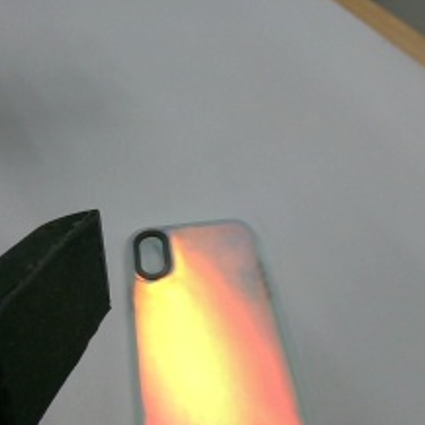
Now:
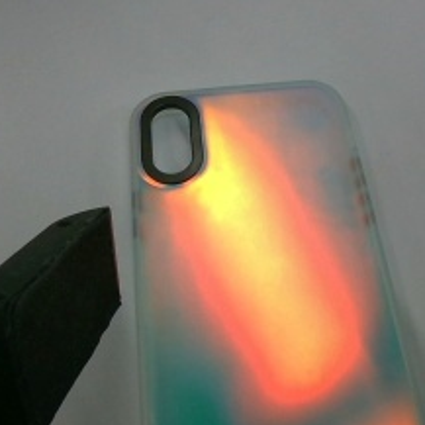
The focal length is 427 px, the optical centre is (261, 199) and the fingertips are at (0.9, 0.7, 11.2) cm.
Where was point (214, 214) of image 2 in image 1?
[178, 296]
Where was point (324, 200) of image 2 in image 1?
[242, 286]
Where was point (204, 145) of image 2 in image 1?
[171, 257]
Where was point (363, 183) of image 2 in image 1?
[265, 275]
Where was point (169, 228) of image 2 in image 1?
[150, 305]
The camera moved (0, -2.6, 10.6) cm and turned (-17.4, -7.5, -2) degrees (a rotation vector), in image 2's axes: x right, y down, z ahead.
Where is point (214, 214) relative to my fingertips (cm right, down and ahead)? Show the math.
Match in image 1: (178, 296)
Lens distortion: small
With the camera's turn undone = (178, 296) rotated by (17.4, 7.5, 2) degrees = (235, 162)
Disparity in y = 162 - 214 = -52 px
Pixels from centre = 162 - 199 = -37 px
Depth = (focal length * move down - pixels from centre * move ahead) / disparity = (427 * (-2.6) - (-37) * 10.6) / (-52) = (-1110.2 - (-392.2)) / (-52) = -718 / (-52) = 13.8 cm
Right of the camera = (x - centre x) * depth / focal length = (214 - 261) * 13.8 / 427 = -1.5 cm
Down from the camera = (y - centre y) * depth / focal length = (214 - 199) * 13.8 / 427 = 0.5 cm
From the fingertips = (right, down, depth) - fingertips = (-1.5, 0.5, 13.8) - (0.9, 0.7, 11.2) = (-2.4, -0.2, 2.6) cm
Between the fingers? no
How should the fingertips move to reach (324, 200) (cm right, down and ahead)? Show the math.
Match in image 1: (242, 286)
Lens distortion: small
With the camera's turn undone = (242, 286) rotated by (17.4, 7.5, 2) degrees = (298, 155)
Disparity in y = 155 - 200 = -45 px
Pixels from centre = 155 - 199 = -44 px
Depth = (focal length * move down - pixels from centre * move ahead) / disparity = (427 * (-2.6) - (-44) * 10.6) / (-45) = (-1110.2 - (-466.4)) / (-45) = -643.8 / (-45) = 14.3 cm
Right of the camera = (x - centre x) * depth / focal length = (324 - 261) * 14.3 / 427 = 2.1 cm
Down from the camera = (y - centre y) * depth / focal length = (200 - 199) * 14.3 / 427 = 0.0 cm
From the fingertips = (right, down, depth) - fingertips = (2.1, 0.0, 14.3) - (0.9, 0.7, 11.2) = (1.2, -0.7, 3.1) cm
Between the fingers? no
